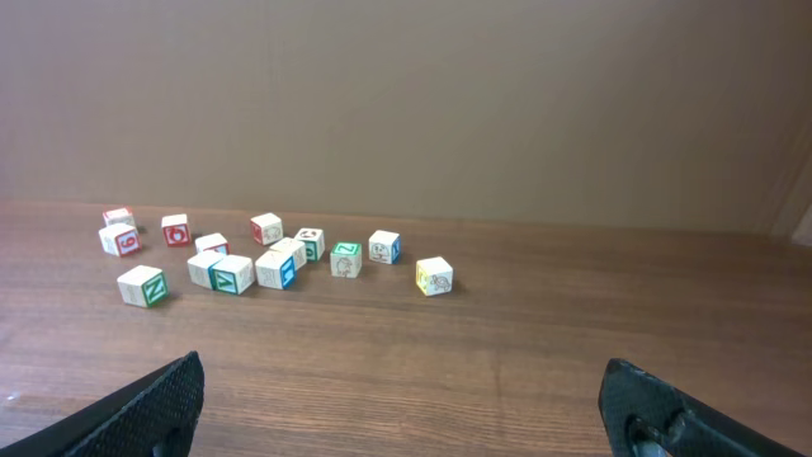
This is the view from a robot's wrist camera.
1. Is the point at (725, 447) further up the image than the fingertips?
nope
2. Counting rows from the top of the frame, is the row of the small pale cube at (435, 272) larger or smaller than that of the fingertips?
smaller
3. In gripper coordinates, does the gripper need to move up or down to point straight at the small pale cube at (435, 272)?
down
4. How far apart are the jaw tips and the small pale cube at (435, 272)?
approx. 34.9 centimetres
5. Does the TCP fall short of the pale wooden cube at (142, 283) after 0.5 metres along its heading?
nope
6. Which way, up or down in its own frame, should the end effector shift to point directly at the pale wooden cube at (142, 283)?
down
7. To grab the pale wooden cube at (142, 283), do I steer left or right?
left
